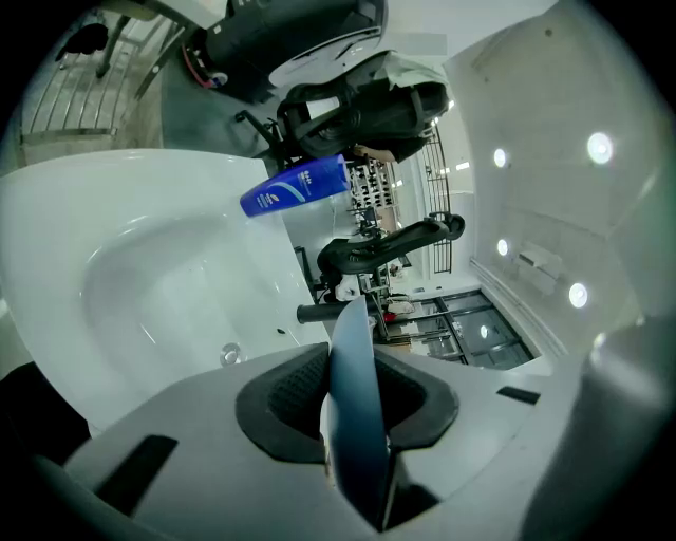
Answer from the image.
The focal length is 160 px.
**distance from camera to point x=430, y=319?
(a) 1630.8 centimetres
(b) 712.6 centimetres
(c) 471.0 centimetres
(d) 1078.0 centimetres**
c

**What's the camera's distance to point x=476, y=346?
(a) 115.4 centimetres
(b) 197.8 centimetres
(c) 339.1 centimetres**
c

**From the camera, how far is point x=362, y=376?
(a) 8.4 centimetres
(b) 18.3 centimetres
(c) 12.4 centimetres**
a

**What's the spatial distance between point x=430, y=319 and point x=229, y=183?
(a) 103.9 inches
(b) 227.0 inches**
b

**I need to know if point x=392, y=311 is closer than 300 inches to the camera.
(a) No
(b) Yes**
b

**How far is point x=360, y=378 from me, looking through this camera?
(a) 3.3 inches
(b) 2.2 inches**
a

